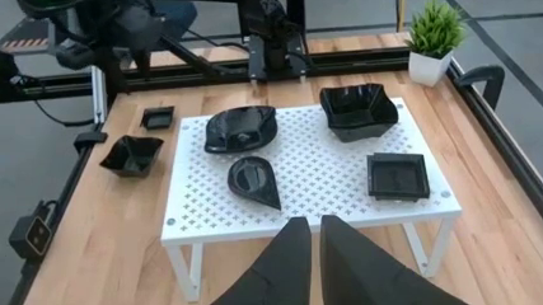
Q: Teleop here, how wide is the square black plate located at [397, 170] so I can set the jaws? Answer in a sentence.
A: The square black plate located at [397, 170] has a width of 6.4 cm.
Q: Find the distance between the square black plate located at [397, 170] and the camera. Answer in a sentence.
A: Relative to the camera, the square black plate located at [397, 170] sits at a depth of 45.9 cm.
